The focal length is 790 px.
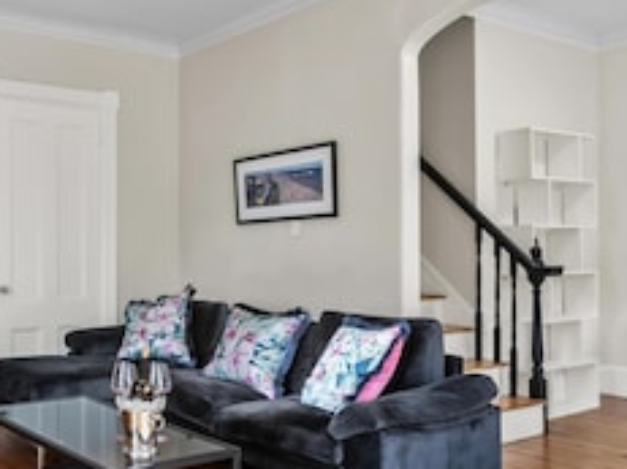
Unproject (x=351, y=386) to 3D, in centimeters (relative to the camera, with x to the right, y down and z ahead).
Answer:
(14, 64, 336)

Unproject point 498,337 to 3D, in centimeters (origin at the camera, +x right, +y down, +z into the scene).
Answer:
(108, 64, 506)

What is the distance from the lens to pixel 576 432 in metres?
4.94

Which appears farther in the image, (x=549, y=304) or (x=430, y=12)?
(x=549, y=304)

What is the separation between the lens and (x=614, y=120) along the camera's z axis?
20.6 feet

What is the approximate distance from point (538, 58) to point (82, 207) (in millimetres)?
3304

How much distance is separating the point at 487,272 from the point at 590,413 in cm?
119

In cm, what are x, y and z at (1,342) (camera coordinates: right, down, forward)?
(-201, 70, 478)

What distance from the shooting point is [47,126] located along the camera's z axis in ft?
16.6

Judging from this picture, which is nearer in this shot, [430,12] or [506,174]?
[430,12]

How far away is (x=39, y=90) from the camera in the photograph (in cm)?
503

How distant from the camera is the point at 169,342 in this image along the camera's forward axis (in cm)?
445

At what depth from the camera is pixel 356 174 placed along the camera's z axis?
14.8 feet

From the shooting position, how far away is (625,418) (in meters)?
5.37

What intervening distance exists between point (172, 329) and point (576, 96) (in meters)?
3.51

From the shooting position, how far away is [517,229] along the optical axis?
18.0 ft

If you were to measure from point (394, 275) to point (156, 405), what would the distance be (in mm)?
1906

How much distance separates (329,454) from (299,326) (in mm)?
1085

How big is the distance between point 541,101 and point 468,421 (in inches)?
129

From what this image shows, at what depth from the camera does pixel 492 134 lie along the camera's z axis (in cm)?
541
